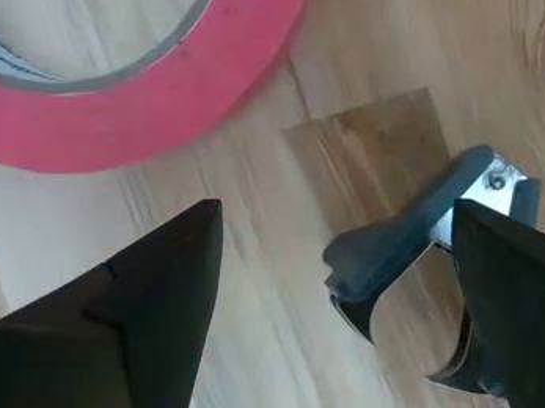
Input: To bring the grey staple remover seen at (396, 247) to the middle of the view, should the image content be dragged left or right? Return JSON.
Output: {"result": "left"}
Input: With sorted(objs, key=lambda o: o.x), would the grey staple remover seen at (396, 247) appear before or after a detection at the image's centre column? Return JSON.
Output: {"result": "after"}
